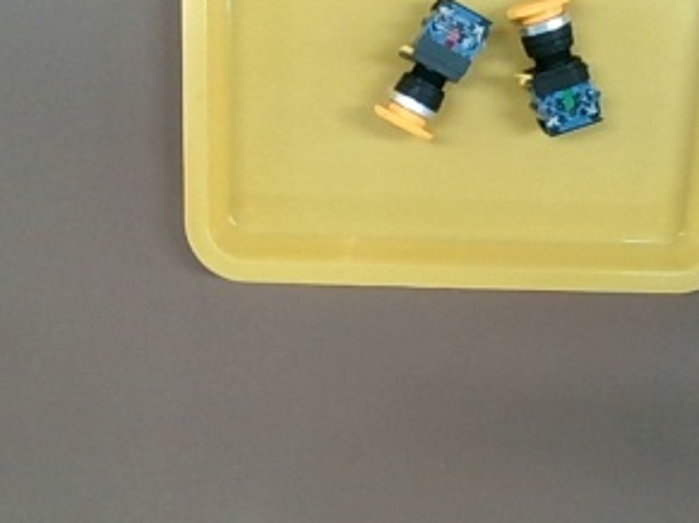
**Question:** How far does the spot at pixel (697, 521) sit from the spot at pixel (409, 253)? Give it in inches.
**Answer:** 10.7in

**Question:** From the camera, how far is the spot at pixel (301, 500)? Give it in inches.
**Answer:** 24.9in

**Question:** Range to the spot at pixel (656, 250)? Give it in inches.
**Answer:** 23.0in

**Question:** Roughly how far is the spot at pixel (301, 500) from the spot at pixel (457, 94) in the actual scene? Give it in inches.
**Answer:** 11.4in

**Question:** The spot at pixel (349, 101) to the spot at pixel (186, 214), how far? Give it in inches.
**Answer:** 4.8in

